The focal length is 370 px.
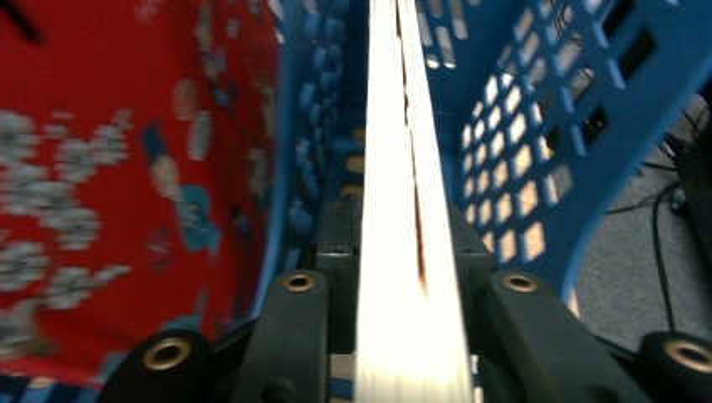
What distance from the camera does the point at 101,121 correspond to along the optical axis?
0.065 m

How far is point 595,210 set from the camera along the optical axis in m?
0.093

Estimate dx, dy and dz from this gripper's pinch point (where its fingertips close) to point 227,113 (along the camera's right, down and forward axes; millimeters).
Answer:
(-53, -37, 13)

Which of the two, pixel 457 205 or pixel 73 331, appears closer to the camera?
pixel 73 331

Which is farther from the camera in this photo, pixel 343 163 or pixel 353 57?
pixel 343 163

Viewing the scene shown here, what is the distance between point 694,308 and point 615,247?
207 millimetres

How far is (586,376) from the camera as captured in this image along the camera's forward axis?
0.160ft

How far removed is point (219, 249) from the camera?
4.62 inches

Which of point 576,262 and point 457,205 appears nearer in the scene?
point 576,262

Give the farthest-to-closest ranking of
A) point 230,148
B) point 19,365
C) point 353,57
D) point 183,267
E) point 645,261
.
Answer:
point 645,261 → point 353,57 → point 230,148 → point 183,267 → point 19,365

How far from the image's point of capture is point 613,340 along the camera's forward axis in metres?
0.811

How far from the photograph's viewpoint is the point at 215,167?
114 millimetres

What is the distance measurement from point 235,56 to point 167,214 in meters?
0.072

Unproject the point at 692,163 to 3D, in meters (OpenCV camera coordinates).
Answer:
(0.937, -0.105, 1.004)

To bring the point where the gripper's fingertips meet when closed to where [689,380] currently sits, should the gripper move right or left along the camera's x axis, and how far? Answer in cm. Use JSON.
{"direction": "right", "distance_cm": 3.8}

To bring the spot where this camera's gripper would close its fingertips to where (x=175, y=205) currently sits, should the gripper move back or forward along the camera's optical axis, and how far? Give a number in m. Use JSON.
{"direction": "back", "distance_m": 0.022}

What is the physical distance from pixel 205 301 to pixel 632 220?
1.194m

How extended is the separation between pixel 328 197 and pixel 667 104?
6.51 inches

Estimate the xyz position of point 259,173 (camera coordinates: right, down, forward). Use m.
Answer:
(-0.042, -0.012, 0.162)

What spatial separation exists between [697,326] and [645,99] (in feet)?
3.638

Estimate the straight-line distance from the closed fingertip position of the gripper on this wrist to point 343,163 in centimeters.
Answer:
12.5

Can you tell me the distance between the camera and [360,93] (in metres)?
0.237

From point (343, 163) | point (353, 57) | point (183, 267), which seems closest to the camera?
point (183, 267)

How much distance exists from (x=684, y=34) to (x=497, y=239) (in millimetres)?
91

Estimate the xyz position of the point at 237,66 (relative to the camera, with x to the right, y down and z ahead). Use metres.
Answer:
(-0.043, -0.050, 0.134)

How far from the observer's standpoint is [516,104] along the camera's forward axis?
156mm

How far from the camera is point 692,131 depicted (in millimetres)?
1172
